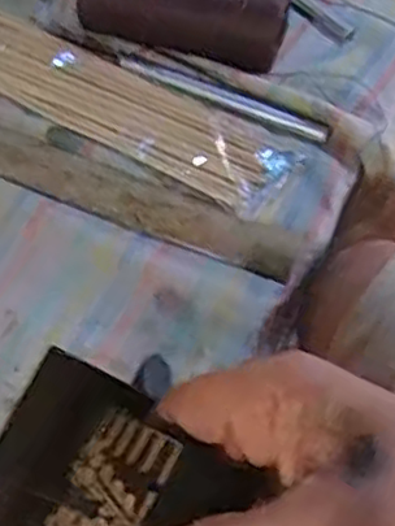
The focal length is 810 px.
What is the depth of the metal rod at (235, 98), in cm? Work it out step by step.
Opposite edges: (119, 58), (328, 138)
Actual size: about 16.4 cm
Size in the image = sqrt((328 - 119)^2 + (138 - 58)^2) = 224 px
Distance from the camera = focal length * actual size / size in the image = 810 * 16.4 / 224 = 59.3 cm
